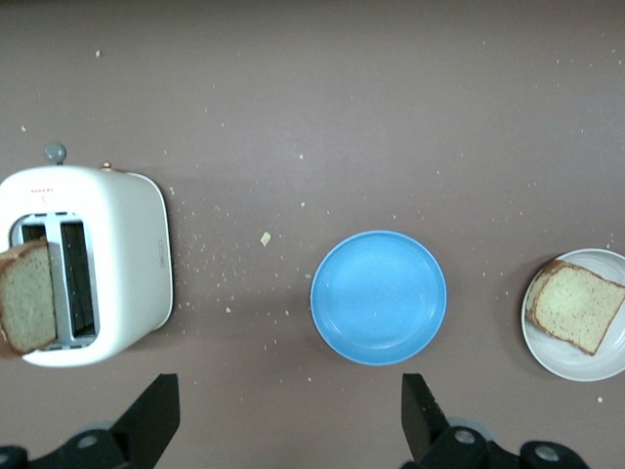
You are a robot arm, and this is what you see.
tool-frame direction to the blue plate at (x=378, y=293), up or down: Down.
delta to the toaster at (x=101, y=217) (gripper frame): 8.6 inches to the left, 2.5 inches up, 9.6 inches forward.
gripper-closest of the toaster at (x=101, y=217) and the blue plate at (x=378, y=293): The toaster.
